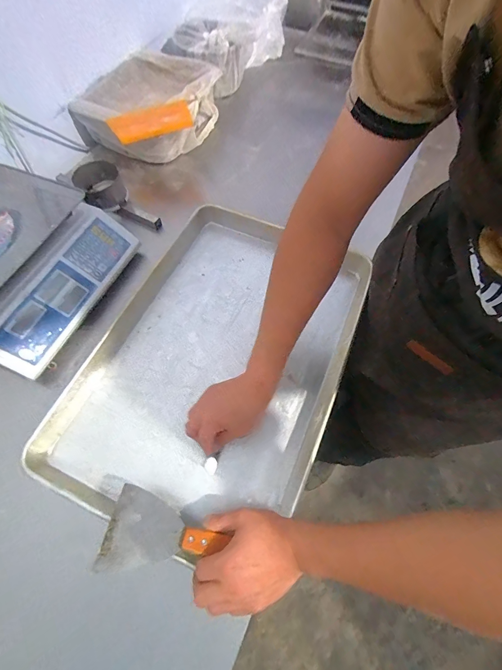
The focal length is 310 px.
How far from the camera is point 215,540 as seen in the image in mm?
401

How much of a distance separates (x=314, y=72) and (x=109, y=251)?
93.6 centimetres

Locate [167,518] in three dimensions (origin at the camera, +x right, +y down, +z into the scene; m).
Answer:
(-0.113, 0.249, 0.417)

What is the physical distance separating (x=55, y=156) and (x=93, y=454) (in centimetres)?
76.9

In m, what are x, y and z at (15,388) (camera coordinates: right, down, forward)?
(-0.423, 0.096, 0.552)

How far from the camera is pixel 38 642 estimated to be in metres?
0.420

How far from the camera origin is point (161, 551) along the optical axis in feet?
1.259

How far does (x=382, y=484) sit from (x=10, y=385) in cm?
127.3

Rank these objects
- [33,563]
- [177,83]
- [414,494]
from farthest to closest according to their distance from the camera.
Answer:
1. [414,494]
2. [177,83]
3. [33,563]

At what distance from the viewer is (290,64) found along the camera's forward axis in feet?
3.412

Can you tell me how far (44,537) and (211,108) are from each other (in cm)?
102.0

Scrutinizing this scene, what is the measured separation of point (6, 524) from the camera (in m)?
0.463

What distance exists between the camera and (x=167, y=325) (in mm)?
599

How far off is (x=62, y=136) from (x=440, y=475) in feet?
5.996

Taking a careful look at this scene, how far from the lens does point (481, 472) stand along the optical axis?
137.4 centimetres

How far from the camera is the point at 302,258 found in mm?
424

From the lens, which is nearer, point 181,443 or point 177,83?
point 181,443

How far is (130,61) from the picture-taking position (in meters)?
0.840

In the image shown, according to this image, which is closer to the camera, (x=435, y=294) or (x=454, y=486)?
(x=435, y=294)

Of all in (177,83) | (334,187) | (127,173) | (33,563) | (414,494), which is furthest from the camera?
(414,494)

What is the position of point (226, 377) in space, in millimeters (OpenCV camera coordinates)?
(-44, 78, 565)

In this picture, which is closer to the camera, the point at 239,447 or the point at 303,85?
the point at 239,447

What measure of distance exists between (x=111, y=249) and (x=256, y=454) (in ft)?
1.562
